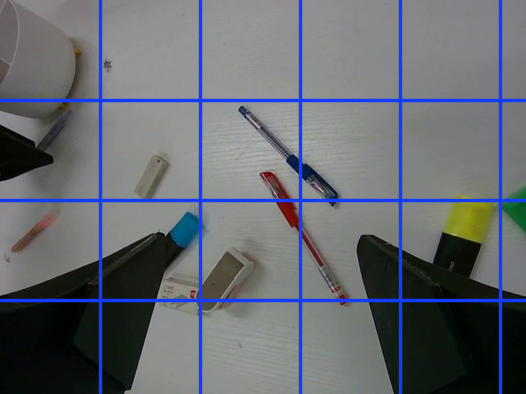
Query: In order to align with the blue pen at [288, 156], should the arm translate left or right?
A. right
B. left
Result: A
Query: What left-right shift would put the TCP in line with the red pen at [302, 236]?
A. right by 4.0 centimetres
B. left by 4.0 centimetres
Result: A
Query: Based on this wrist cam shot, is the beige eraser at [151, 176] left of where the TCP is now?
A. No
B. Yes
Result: B
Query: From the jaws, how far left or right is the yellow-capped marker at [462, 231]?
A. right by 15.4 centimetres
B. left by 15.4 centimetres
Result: A
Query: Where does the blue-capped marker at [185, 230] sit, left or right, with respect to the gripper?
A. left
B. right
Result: A
